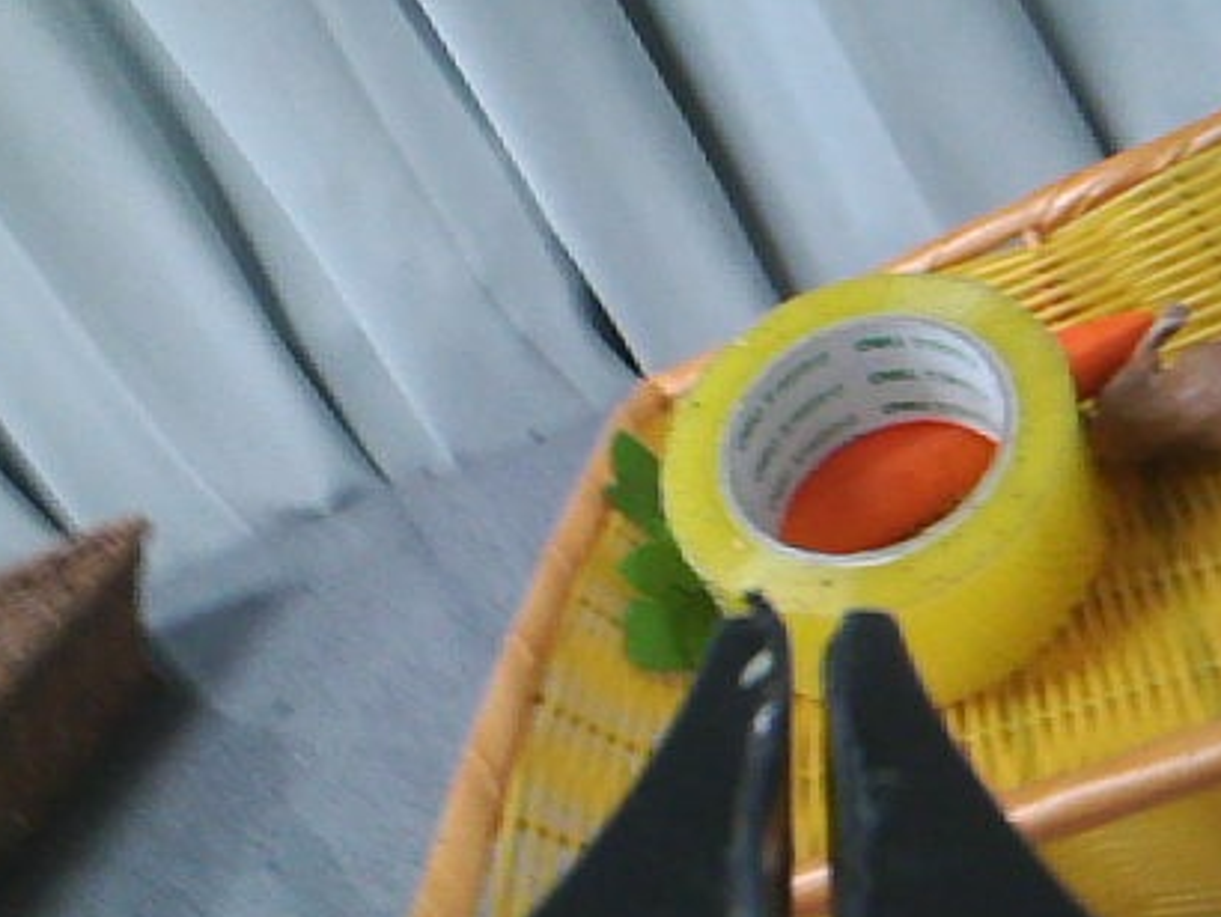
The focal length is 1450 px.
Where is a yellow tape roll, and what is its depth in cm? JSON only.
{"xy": [862, 352], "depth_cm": 41.9}
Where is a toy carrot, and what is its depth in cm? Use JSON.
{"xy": [900, 477], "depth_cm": 44.1}
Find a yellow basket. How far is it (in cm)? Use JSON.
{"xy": [1177, 754], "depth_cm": 22.5}
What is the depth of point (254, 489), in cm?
76.3
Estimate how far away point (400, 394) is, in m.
0.735
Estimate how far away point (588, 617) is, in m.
0.404
